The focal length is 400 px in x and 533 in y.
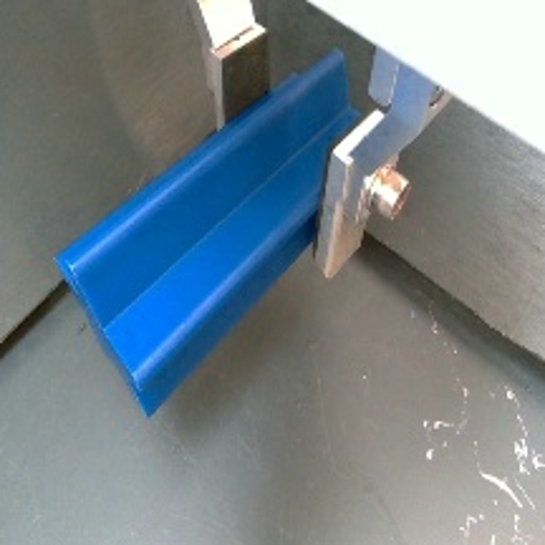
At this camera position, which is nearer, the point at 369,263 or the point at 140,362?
the point at 140,362

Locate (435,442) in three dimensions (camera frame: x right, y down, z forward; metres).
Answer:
(0.062, 0.048, 0.150)

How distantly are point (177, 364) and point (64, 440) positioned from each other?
6.0cm

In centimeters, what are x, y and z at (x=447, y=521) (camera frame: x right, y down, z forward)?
(6.1, 6.5, 13.7)

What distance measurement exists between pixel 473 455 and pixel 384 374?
0.038 meters

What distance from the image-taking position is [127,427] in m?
0.149

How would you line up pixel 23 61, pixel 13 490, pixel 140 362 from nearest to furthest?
1. pixel 140 362
2. pixel 13 490
3. pixel 23 61

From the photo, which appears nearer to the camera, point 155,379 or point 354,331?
point 155,379

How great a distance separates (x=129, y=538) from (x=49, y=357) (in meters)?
0.068

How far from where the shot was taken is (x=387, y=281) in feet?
0.603

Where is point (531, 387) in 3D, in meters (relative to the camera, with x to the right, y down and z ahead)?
(0.105, 0.035, 0.162)

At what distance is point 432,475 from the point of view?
0.144m

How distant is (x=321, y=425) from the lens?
0.498 feet

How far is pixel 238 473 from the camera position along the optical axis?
0.143 m

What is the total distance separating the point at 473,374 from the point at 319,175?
0.290ft

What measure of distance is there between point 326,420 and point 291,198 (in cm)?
6.5

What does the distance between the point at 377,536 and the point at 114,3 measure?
19.9 centimetres

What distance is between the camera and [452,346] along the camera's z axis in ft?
0.555

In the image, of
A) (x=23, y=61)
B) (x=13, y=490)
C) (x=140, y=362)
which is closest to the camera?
(x=140, y=362)

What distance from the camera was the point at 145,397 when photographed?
11.7cm

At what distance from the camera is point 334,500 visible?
0.139 m

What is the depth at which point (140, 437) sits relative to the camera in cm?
14.7
